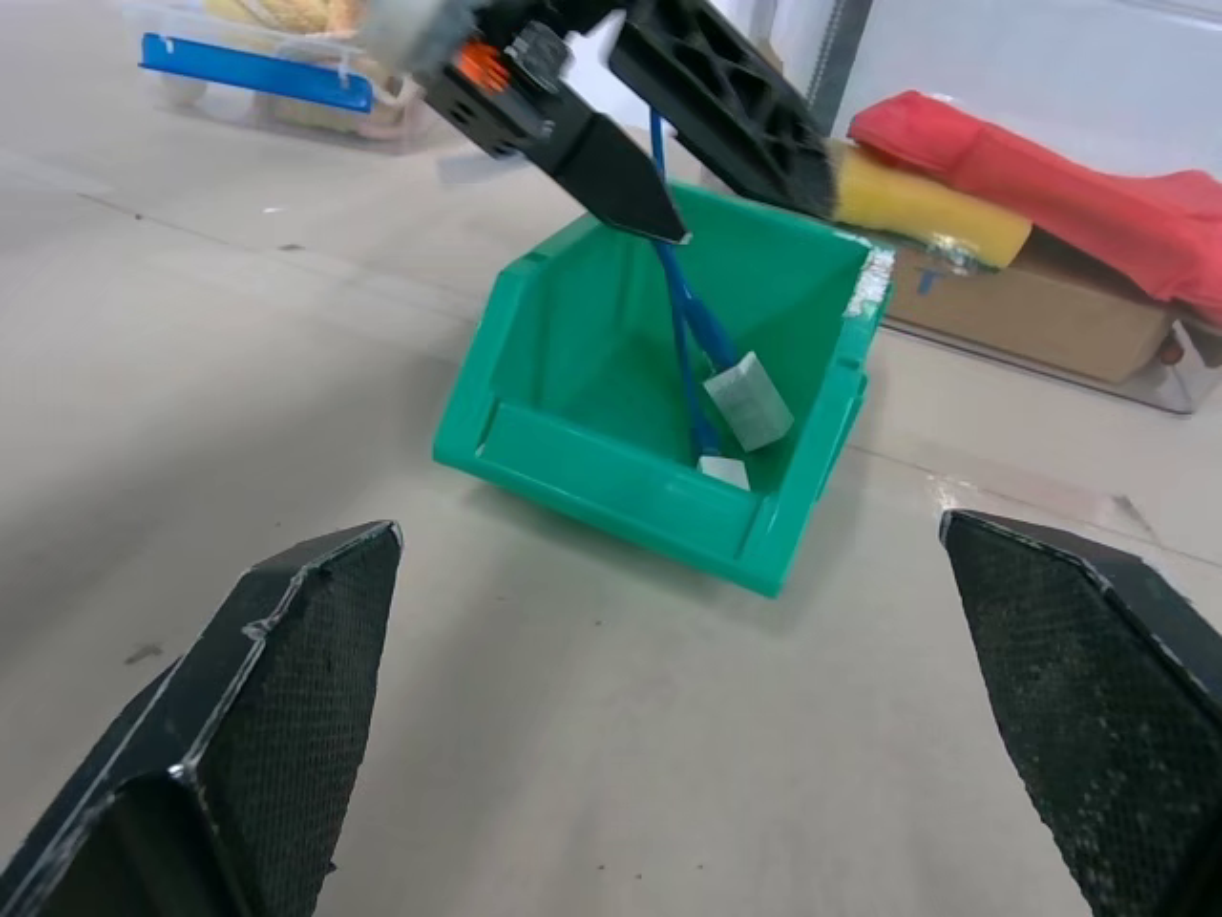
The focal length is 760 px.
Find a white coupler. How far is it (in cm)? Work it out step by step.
Location: (747, 404)
Endpoints: (726, 420), (776, 388)
Apparent size = √((776 − 726)² + (420 − 388)²) = 59 px
Actual size ≈ 2.3 cm
Depth = focal length × actual size ÷ apparent size = 760 × 2.3 ÷ 59 = 29.6 cm
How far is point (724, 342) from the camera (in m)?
0.301
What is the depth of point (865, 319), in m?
0.247
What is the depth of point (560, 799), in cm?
18.3
